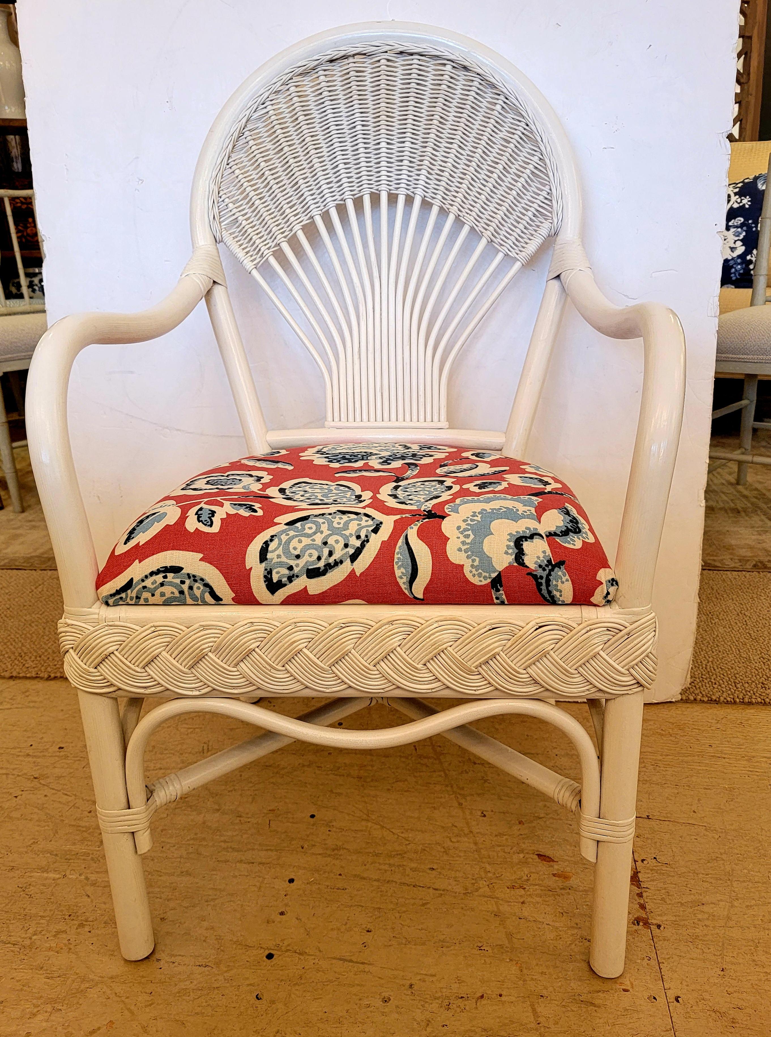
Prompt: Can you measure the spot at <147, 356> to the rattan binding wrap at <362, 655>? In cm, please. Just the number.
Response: 81

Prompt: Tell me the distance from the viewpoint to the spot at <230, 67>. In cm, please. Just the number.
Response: 147

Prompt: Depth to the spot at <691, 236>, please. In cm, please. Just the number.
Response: 147

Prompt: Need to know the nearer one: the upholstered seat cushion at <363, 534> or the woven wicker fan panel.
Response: upholstered seat cushion

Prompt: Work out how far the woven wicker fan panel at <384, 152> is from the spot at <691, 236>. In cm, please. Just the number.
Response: 44

